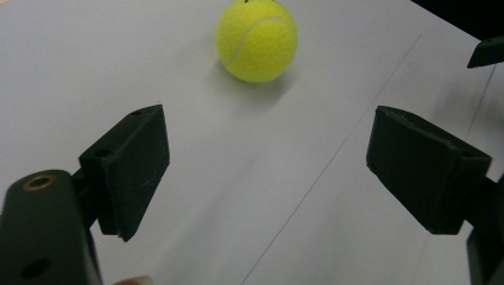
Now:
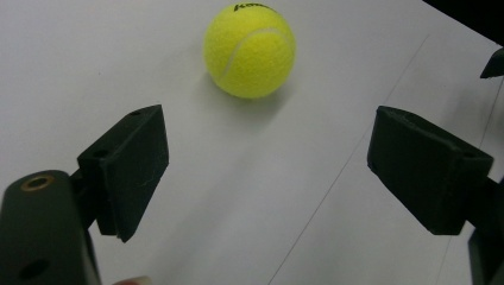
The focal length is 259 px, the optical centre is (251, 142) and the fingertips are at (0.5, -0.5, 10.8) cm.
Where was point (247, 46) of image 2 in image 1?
[255, 32]
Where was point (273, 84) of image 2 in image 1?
[278, 68]
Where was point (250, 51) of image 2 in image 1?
[258, 37]
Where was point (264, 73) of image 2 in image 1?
[270, 56]
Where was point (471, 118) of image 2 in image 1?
[460, 109]
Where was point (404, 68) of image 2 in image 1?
[398, 62]
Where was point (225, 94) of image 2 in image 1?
[233, 79]
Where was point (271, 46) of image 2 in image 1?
[277, 33]
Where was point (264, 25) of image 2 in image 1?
[271, 15]
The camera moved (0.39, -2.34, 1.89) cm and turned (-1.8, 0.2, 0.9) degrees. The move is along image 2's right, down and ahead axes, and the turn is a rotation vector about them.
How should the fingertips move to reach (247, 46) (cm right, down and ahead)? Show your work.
Match in image 1: (255, 32)
Lens distortion: small
Without the rotation = (255, 32) rotated by (1.8, -0.2, -0.9) degrees = (252, 22)
Disparity in y = 22 - 46 = -24 px
Pixels from centre = 22 - 142 = -120 px
Depth = (focal length * move down - pixels from centre * move ahead) / disparity = (259 * (-2.34) - (-120) * 1.89) / (-24) = (-606.06 - (-226.8)) / (-24) = -379.26 / (-24) = 15.8 cm
Right of the camera = (x - centre x) * depth / focal length = (247 - 251) * 15.8 / 259 = -0.2 cm
Down from the camera = (y - centre y) * depth / focal length = (46 - 142) * 15.8 / 259 = -5.9 cm
Offset = (right, down, depth) - fingertips = (-0.2, -5.9, 15.8) - (0.5, -0.5, 10.8) = (-0.7, -5.4, 5.0) cm
Between the fingers? no
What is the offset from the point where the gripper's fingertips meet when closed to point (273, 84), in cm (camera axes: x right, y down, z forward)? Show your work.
Match in image 1: (278, 68)
Lens distortion: small
Without the rotation = (278, 68) rotated by (1.8, -0.2, -0.9) degrees = (276, 59)
Disparity in y = 59 - 84 = -25 px
Pixels from centre = 59 - 142 = -83 px
Depth = (focal length * move down - pixels from centre * move ahead) / disparity = (259 * (-2.34) - (-83) * 1.89) / (-25) = (-606.06 - (-156.87)) / (-25) = -449.19 / (-25) = 18.0 cm
Right of the camera = (x - centre x) * depth / focal length = (273 - 251) * 18.0 / 259 = 1.5 cm
Down from the camera = (y - centre y) * depth / focal length = (84 - 142) * 18.0 / 259 = -4.0 cm
Offset = (right, down, depth) - fingertips = (1.5, -4.0, 18.0) - (0.5, -0.5, 10.8) = (1.0, -3.5, 7.2) cm
Between the fingers? no
